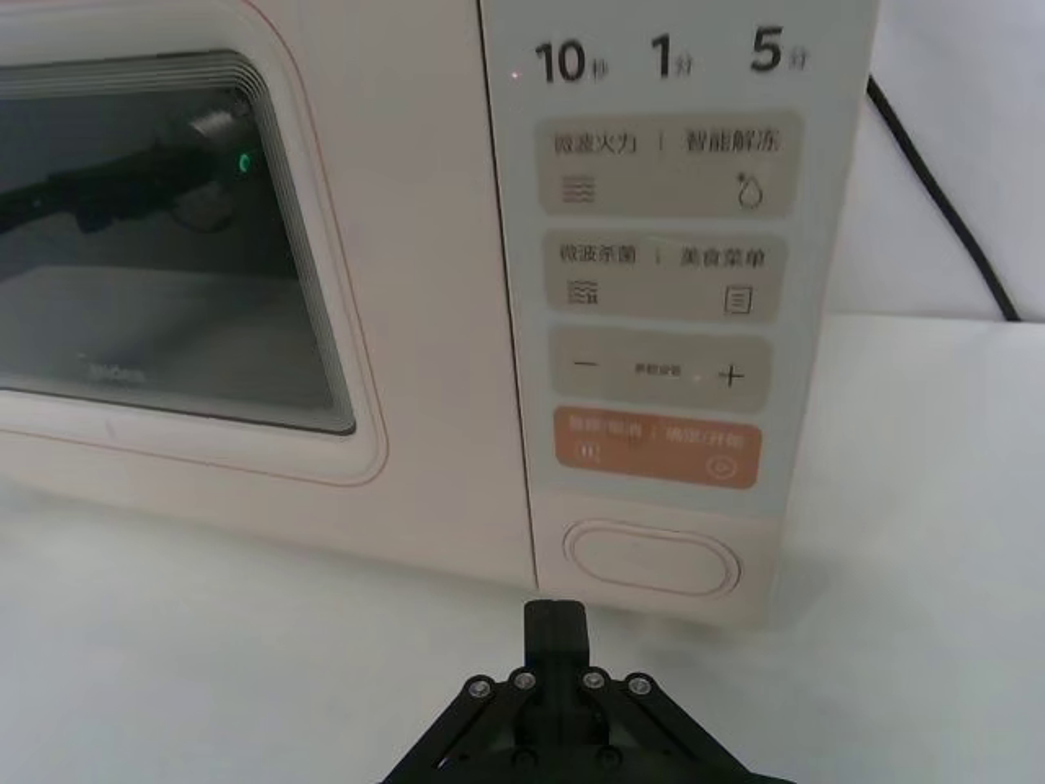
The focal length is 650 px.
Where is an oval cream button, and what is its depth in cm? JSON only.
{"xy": [650, 559], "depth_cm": 21.2}
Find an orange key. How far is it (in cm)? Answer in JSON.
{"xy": [657, 448], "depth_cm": 18.8}
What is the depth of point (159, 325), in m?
0.239
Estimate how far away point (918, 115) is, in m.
0.374
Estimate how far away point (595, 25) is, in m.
0.135
